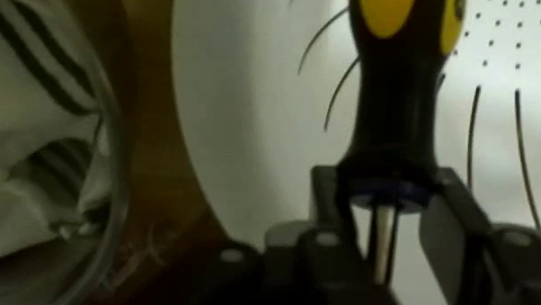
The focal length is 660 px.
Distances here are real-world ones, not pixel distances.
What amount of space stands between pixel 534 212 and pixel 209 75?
0.629 feet

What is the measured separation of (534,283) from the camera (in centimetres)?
10.6

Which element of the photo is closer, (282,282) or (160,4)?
(282,282)

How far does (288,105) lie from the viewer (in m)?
0.25

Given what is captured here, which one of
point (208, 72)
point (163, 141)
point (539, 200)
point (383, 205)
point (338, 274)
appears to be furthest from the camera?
point (163, 141)

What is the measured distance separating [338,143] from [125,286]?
19.1 centimetres

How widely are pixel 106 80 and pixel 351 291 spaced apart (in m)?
0.14

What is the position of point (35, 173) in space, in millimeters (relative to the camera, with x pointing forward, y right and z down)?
(303, -108, 9)

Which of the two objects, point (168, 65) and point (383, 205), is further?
point (168, 65)

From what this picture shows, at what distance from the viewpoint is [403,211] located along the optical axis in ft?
0.54

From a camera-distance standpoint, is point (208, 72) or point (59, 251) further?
point (59, 251)

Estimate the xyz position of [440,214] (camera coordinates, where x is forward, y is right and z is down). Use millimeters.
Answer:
(152, 39, 14)

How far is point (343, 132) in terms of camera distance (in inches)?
11.36

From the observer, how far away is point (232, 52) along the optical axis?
7.70 inches

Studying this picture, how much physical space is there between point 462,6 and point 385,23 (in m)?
0.02

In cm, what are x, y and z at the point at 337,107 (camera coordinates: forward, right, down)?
(29.2, 2.9, -2.0)

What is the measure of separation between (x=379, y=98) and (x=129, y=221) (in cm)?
26.7

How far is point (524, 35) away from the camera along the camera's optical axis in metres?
0.32

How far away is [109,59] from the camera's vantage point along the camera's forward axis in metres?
0.23

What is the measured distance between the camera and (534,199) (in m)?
0.32

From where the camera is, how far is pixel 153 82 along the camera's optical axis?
0.35 meters

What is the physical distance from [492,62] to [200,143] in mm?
189

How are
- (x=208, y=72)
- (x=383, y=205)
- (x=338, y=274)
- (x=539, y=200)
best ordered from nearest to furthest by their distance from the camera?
(x=338, y=274) → (x=383, y=205) → (x=208, y=72) → (x=539, y=200)
